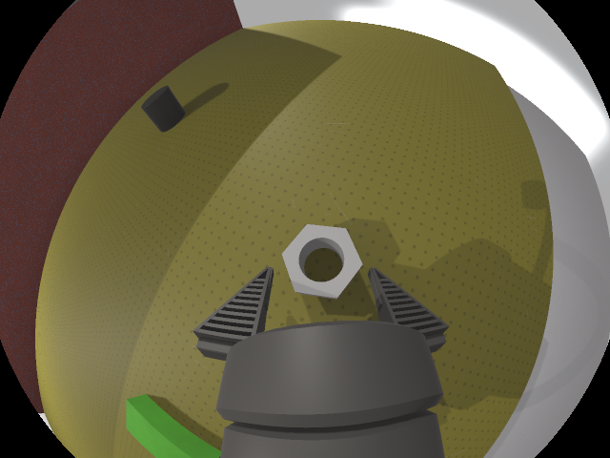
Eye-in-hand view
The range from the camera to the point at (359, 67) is 21.6 centimeters.
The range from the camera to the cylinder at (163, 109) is 19.4 centimeters.
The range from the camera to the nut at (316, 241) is 11.7 centimeters.
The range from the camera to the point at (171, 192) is 17.2 centimeters.
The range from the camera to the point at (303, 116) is 18.2 centimeters.
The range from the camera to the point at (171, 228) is 15.5 centimeters.
